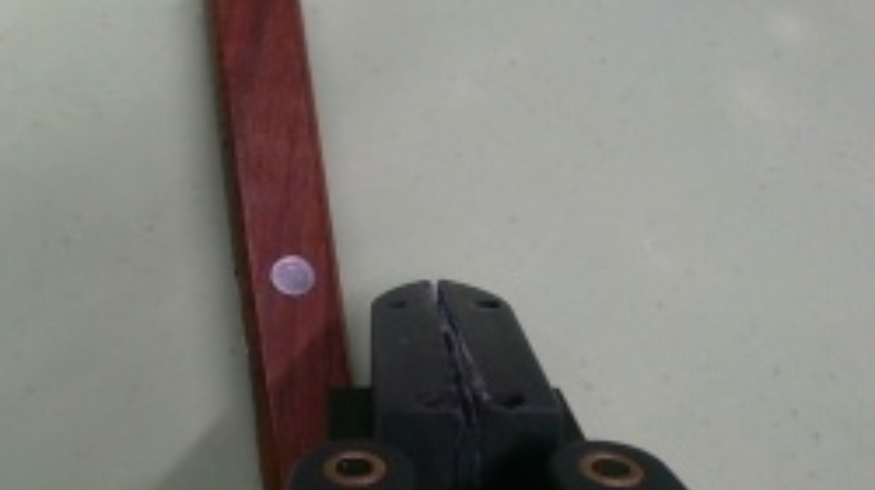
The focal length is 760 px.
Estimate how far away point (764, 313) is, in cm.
13.3
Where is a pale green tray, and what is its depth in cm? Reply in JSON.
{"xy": [764, 141], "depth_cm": 15.0}
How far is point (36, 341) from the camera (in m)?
0.108
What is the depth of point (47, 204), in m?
0.116
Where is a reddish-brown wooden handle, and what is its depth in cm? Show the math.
Position in the image: (278, 246)
Endpoints: (237, 240), (330, 228)
Apparent span = √((330 − 237)² + (240 − 228)²) = 94 px
Physical span ≈ 1.5 cm
Distance = focal length × physical span / apparent span = 760 × 1.5 / 94 = 12.1 cm
